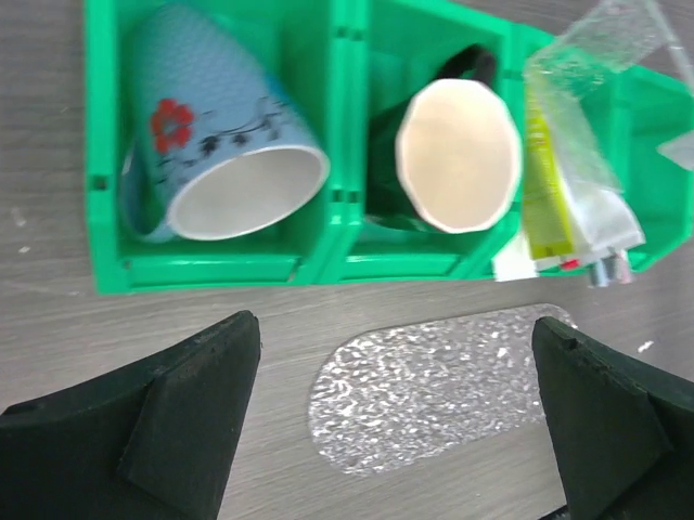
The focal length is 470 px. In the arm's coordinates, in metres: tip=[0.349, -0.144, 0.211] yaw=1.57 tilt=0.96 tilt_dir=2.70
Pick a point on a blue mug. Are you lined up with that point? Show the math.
Blue mug: at (228, 159)
Where the gripper would land, going straight down: (261, 283)
Offset right in the image ≈ -0.034 m
Offset up in the image ≈ 0.059 m
Image right, in the arm's axes = (cos(yaw), sin(yaw)) = (cos(1.57), sin(1.57)) = (0.001, 1.000)
Image up, in the arm's axes = (-sin(yaw), cos(yaw)) = (-1.000, 0.001)
Move = offset right × image right + offset up × image up = -0.034 × (0.001, 1.000) + 0.059 × (-1.000, 0.001) = (-0.059, -0.034) m
Target = tip + move = (0.349, -0.144) + (-0.059, -0.034) = (0.290, -0.178) m
Distance to move = √((-0.059)² + (-0.034)²) = 0.068 m
Lined up (within 0.02 m)? 0.068 ≥ 0.02, so no
